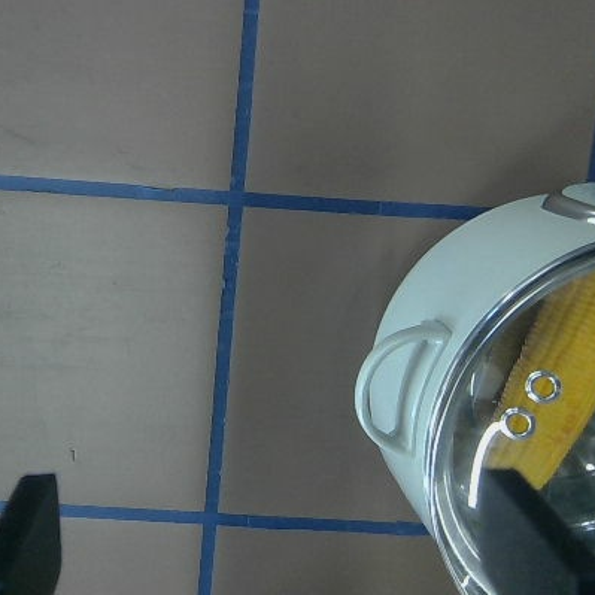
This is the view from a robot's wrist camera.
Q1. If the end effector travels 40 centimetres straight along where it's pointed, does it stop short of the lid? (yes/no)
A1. no

